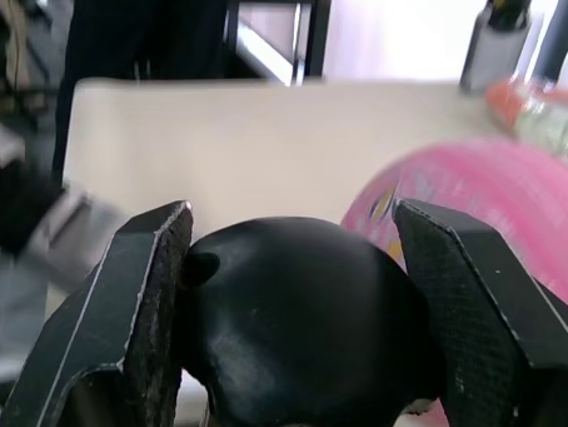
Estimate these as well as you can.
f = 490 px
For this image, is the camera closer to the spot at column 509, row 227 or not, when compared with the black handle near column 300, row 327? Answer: No.
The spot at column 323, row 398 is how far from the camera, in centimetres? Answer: ~6.5 centimetres.
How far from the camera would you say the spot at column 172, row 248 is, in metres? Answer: ~0.081 metres.
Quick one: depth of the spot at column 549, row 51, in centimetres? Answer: ~96.6 centimetres.
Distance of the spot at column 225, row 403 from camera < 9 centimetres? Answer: Yes.
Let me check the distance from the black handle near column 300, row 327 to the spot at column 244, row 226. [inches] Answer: ~1.0 inches.
